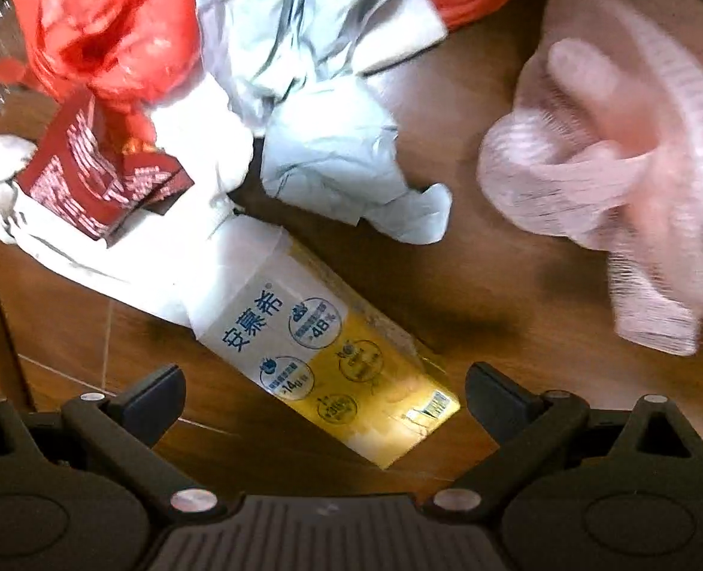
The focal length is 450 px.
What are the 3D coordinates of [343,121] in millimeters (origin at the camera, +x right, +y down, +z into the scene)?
(-2, -56, 148)

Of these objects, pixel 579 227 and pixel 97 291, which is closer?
pixel 579 227

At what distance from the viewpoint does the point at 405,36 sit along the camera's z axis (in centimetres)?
14.7

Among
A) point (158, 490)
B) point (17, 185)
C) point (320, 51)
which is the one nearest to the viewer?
point (158, 490)

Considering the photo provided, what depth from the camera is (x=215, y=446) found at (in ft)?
0.75

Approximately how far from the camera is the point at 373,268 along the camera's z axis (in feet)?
0.65

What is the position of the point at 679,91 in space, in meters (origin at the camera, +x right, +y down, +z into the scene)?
(0.100, -0.056, 0.099)

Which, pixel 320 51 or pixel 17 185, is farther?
pixel 17 185

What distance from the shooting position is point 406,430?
17.0 centimetres

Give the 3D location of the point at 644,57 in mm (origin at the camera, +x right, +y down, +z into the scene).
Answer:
(93, -69, 106)

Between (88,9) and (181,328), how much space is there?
0.15 metres

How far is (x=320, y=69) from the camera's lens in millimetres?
133

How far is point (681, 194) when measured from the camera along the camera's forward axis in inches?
4.26

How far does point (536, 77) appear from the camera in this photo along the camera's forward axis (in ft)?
0.50

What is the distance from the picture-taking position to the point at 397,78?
0.17 metres

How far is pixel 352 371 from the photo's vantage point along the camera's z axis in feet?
0.52

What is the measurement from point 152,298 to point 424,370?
0.402ft

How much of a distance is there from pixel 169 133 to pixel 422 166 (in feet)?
0.35

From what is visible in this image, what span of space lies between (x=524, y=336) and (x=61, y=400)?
0.835 ft

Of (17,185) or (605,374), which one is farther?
(605,374)

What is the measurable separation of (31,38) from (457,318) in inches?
8.39

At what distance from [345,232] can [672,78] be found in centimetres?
14.1

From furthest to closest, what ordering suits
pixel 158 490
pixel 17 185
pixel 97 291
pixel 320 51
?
pixel 97 291 → pixel 17 185 → pixel 320 51 → pixel 158 490
